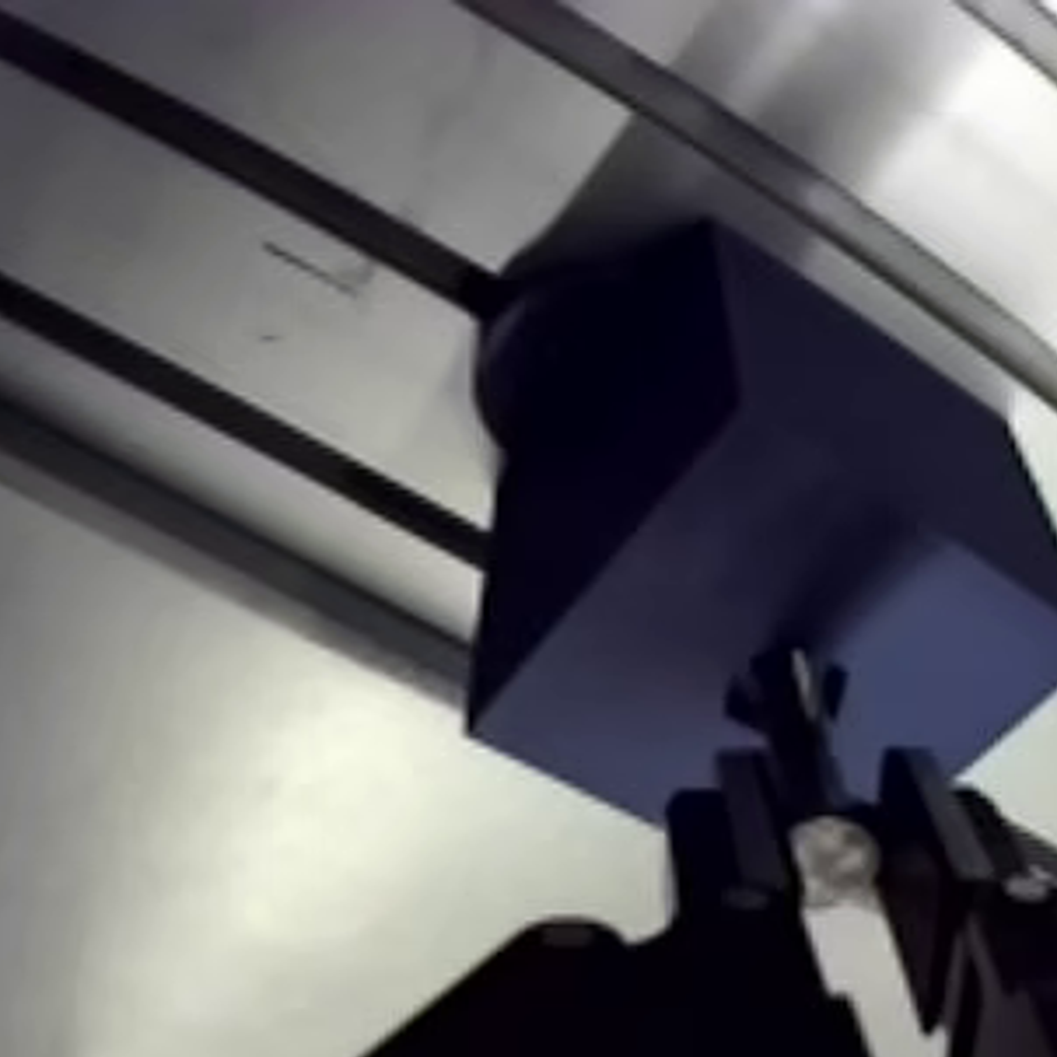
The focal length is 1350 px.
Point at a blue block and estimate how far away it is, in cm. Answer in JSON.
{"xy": [764, 491], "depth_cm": 18.6}
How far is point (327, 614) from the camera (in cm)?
28.2
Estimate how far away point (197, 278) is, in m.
0.238
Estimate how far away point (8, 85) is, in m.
0.212
